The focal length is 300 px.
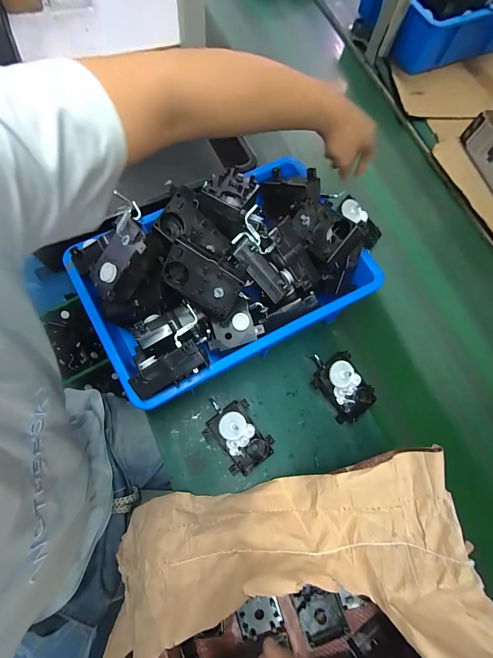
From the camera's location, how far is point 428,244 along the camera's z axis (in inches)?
25.23

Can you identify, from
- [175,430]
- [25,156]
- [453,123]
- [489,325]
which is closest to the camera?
[25,156]

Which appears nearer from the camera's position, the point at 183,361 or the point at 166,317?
the point at 183,361

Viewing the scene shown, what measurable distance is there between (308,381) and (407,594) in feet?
0.992

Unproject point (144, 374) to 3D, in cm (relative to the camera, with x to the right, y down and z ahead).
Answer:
(-13.2, 6.3, 36.8)

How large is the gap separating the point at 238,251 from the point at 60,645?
4.098ft

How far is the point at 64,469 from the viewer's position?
311 mm

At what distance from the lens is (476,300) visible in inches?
24.15

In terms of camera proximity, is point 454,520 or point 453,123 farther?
point 453,123

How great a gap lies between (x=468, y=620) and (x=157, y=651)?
39.0 cm

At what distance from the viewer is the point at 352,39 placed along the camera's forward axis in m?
0.873

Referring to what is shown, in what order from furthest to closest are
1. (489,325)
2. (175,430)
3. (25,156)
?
(489,325) > (175,430) > (25,156)

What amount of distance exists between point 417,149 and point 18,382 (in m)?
0.868

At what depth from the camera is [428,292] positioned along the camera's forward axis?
60.6 centimetres

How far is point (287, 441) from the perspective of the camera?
18.04 inches

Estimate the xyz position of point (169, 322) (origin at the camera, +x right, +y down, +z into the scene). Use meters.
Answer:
(-0.108, -0.002, 0.408)

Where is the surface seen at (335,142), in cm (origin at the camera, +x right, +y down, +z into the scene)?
(11.9, -24.7, 46.6)

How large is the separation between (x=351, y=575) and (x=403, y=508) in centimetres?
10.8

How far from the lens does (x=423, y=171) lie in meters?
0.716

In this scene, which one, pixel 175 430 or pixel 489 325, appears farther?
pixel 489 325

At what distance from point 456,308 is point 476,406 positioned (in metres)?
0.187

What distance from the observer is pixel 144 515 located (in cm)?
39.8

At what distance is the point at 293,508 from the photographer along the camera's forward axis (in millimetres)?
401
